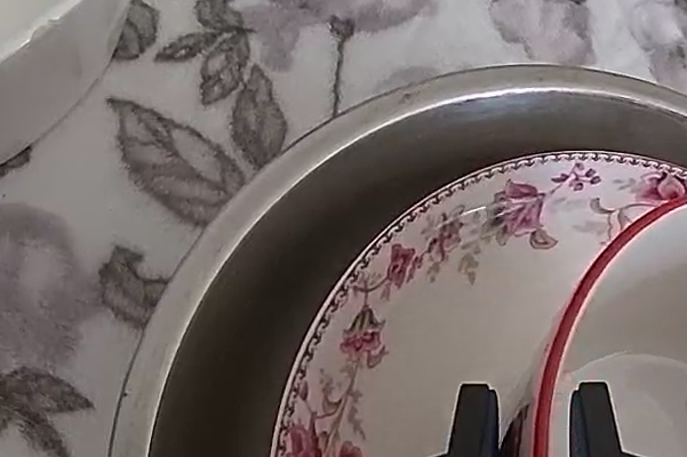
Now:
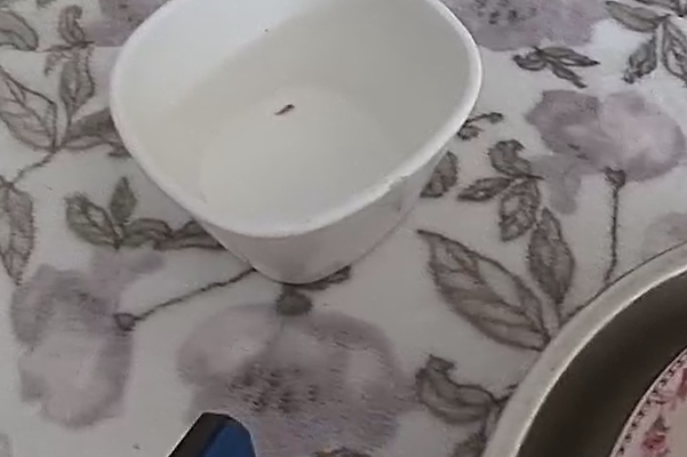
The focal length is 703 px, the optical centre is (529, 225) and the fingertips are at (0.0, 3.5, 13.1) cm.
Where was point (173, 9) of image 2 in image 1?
out of view
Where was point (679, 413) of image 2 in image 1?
[394, 303]
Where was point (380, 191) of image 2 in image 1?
[24, 40]
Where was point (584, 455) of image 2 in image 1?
[276, 363]
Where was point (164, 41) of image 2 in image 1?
out of view
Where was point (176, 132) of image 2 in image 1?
out of view
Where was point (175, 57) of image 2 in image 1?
out of view
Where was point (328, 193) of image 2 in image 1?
out of view
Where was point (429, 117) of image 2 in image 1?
out of view
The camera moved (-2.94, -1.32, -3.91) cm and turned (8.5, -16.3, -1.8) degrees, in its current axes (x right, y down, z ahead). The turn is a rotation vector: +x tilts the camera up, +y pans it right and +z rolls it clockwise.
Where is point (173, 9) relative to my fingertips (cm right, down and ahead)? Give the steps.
Same point in image 1: out of view, so can't triangulate
Estimated depth ≈ 20.8 cm
Right of the camera ≈ -12.1 cm
Down from the camera ≈ -7.3 cm
From the fingertips = (right, down, depth) − fingertips = (-12.1, -7.3, 20.8) − (0.0, 3.5, 13.1) = (-12.1, -10.8, 7.7) cm
Between the fingers? no
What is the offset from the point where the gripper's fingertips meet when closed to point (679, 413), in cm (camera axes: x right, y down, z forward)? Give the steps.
Same point in image 1: (394, 303)
Lens distortion: too large to triangulate
Estimated depth ≈ 19.2 cm
Right of the camera ≈ 4.3 cm
Down from the camera ≈ 5.3 cm
From the fingertips = (right, down, depth) − fingertips = (4.3, 5.3, 19.2) − (0.0, 3.5, 13.1) = (4.3, 1.8, 6.1) cm
Between the fingers? no
